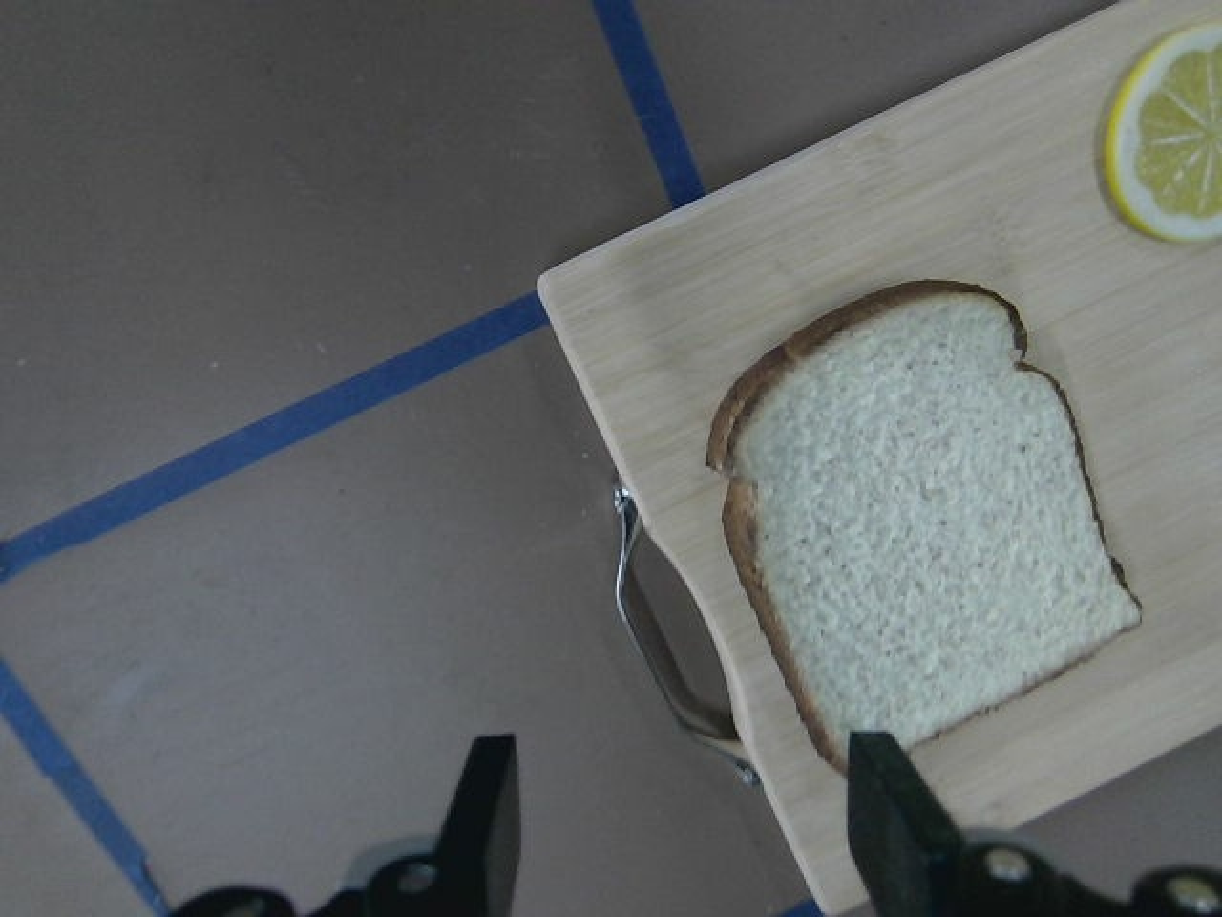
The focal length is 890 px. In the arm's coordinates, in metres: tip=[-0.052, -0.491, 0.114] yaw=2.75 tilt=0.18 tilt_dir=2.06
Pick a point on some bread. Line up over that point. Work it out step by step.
Bread: at (913, 533)
Going straight down, the gripper lands at: (600, 563)
Gap right in the picture ≈ 0.090 m
Gap up in the picture ≈ 0.009 m
Picture right, in the arm's axes = (cos(yaw), sin(yaw)) = (cos(2.75), sin(2.75)) = (-0.924, 0.382)
Picture up, in the arm's axes = (-sin(yaw), cos(yaw)) = (-0.382, -0.924)
Move = gap right × picture right + gap up × picture up = 0.090 × (-0.924, 0.382) + 0.009 × (-0.382, -0.924) = (-0.087, 0.026) m
Goal = tip + move = (-0.052, -0.491) + (-0.087, 0.026) = (-0.139, -0.465) m
Length of the move = √((-0.087)² + 0.026²) = 0.091 m
Lined up before moving (within 0.02 m)? 0.091 ≥ 0.02, so no
